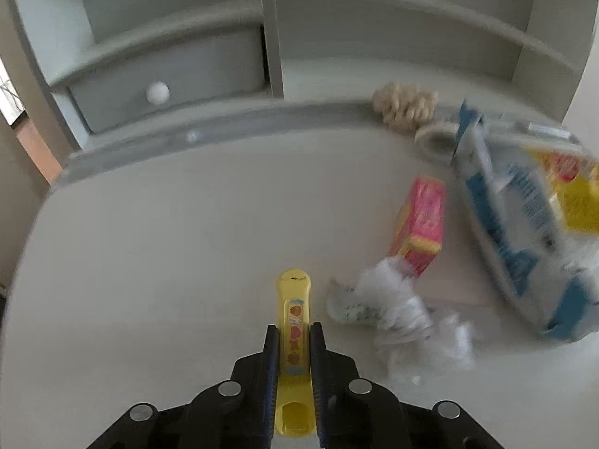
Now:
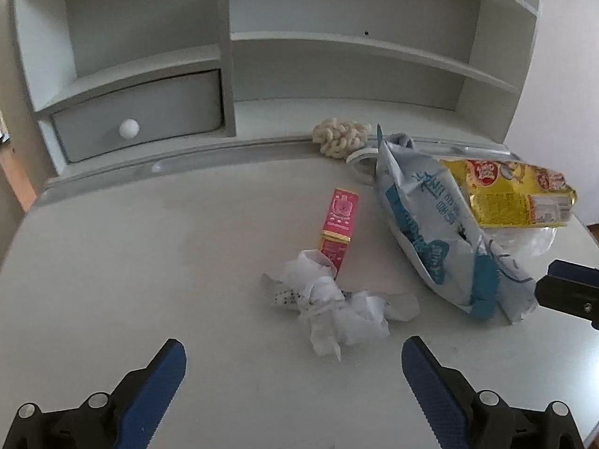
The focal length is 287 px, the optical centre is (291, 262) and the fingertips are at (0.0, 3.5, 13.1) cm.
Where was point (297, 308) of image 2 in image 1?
[373, 327]
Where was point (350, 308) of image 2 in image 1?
[438, 338]
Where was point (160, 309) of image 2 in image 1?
[209, 306]
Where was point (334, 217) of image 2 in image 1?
[421, 217]
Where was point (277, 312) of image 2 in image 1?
[346, 326]
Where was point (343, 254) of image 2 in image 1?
[428, 263]
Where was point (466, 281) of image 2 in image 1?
[550, 304]
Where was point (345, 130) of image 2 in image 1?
[412, 99]
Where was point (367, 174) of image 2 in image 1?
[437, 152]
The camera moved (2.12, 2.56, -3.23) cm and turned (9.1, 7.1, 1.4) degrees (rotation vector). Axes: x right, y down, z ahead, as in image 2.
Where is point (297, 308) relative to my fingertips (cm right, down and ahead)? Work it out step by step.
Same point in image 1: (373, 327)
Lens distortion: small
Corrected for the turn = (373, 327) rotated by (-9.1, -7.1, -1.4) degrees = (341, 373)
Parallax in y = 373 - 308 = 65 px
Pixels from centre = 373 - 262 = 111 px
Depth = (focal length × move down - pixels from centre × move ahead) / parallax = (287 × 2.56 - 111 × (-3.23)) / 65 = (734.72 - (-358.53)) / 65 = 1093.25 / 65 = 16.8 cm
Right of the camera = (x - centre x) × depth / focal length = (297 - 291) × 16.8 / 287 = 0.4 cm
Down from the camera = (y - centre y) × depth / focal length = (308 - 262) × 16.8 / 287 = 2.7 cm
From the fingertips = (right, down, depth) - fingertips = (0.4, 2.7, 16.8) - (0.0, 3.5, 13.1) = (0.4, -0.8, 3.7) cm
Would the fingertips close on that exact spot? no
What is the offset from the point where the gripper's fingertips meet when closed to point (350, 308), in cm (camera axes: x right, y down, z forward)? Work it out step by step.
Same point in image 1: (438, 338)
Lens distortion: noticeable, but triangulation still works here
Corrected for the turn = (438, 338) rotated by (-9.1, -7.1, -1.4) degrees = (404, 380)
Parallax in y = 380 - 308 = 72 px
Pixels from centre = 380 - 262 = 118 px
Depth = (focal length × move down - pixels from centre × move ahead) / parallax = (287 × 2.56 - 118 × (-3.23)) / 72 = (734.72 - (-381.14)) / 72 = 1115.86 / 72 = 15.5 cm
Right of the camera = (x - centre x) × depth / focal length = (350 - 291) × 15.5 / 287 = 3.2 cm
Down from the camera = (y - centre y) × depth / focal length = (308 - 262) × 15.5 / 287 = 2.5 cm
From the fingertips = (right, down, depth) - fingertips = (3.2, 2.5, 15.5) - (0.0, 3.5, 13.1) = (3.2, -1.0, 2.4) cm
Would the fingertips close on that exact spot? no
